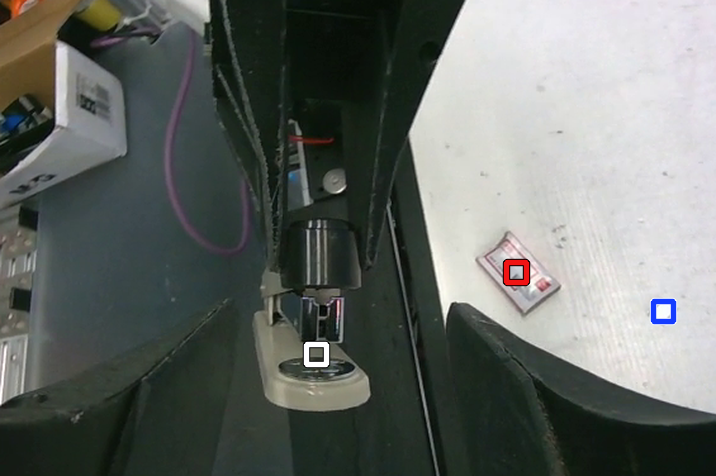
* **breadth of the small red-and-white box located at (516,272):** 0.039 metres
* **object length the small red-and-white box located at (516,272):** 0.062 metres
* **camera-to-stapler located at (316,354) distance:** 0.183 metres
